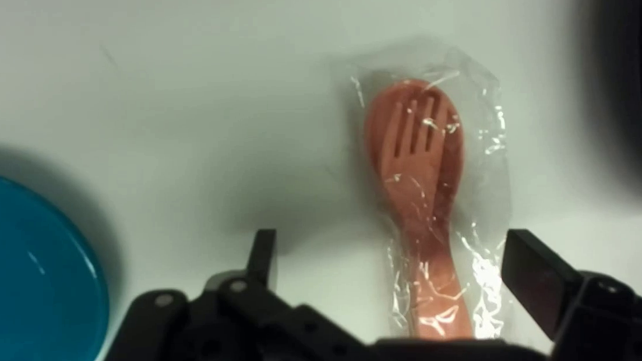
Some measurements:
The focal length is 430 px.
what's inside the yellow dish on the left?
the dish on the left is blue, not yellow
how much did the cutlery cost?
can't tell from the photo
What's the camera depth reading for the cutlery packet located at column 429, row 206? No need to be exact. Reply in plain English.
In this image, the depth of the cutlery packet located at column 429, row 206 is roughly 17 cm.
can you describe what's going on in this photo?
a reddish-orange fork and spoon are stacked together in a clear plastic wrapper on a pale surface. part of a round blue dish shows at the left edge, and there's something dark and blurry at the top right. the black gripper fingers are at the bottom, on either side of the wrapped cutlery.
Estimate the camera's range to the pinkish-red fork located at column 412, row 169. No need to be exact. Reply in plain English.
The camera is separated from the pinkish-red fork located at column 412, row 169 by 17 cm.
